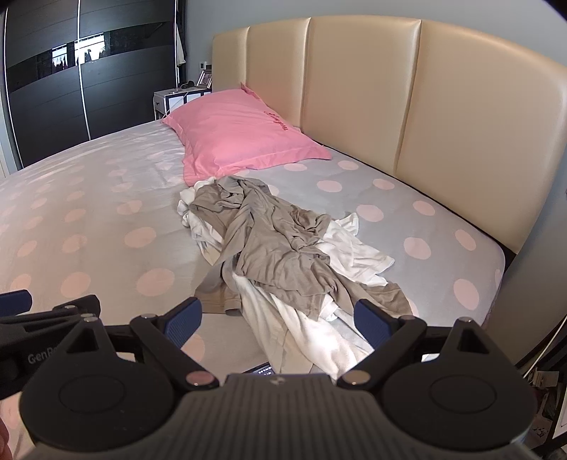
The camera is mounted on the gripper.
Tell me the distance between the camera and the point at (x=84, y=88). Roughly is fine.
~5 ft.
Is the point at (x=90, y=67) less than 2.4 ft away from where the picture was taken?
No.
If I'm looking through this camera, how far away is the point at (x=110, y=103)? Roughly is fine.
~6 ft.
